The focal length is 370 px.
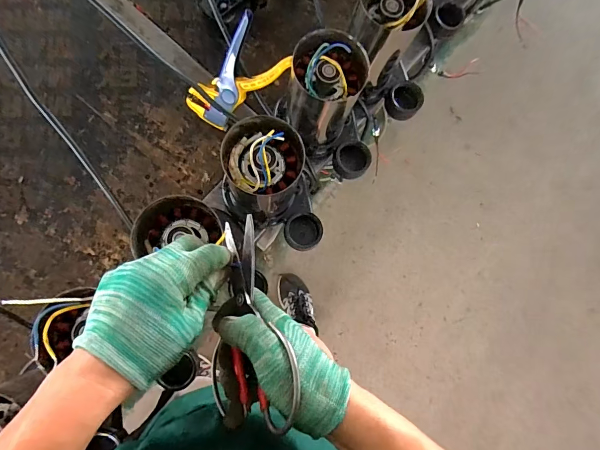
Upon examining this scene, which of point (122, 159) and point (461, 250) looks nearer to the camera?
point (122, 159)

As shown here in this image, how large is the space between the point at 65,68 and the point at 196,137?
22.6 cm

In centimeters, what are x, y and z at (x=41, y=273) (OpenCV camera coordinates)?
(-36.4, 6.8, 52.3)

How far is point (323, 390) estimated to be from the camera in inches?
11.26

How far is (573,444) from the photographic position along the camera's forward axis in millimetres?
1372

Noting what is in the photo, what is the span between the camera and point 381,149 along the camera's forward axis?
4.685 ft

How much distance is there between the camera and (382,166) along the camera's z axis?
4.611 feet

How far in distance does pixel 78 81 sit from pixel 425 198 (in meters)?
1.198

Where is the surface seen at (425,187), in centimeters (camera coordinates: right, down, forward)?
(48.8, -14.5, 143.9)

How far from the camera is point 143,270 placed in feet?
0.981

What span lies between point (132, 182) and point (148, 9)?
284 mm

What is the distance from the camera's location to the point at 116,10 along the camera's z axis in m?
0.586

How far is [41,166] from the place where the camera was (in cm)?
54.3

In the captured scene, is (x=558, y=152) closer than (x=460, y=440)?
No

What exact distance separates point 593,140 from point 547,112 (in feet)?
0.703

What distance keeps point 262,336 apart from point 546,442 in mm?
1588

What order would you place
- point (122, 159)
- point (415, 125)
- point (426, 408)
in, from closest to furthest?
point (122, 159) < point (426, 408) < point (415, 125)

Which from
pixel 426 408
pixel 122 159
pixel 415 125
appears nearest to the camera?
pixel 122 159

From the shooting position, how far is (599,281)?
1.443 meters

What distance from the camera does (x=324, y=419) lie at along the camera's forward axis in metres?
0.282

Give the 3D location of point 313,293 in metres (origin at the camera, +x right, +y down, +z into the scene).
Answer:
(0.048, 0.248, 1.346)

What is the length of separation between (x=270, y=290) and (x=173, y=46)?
0.893 meters

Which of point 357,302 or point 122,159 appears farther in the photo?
point 357,302
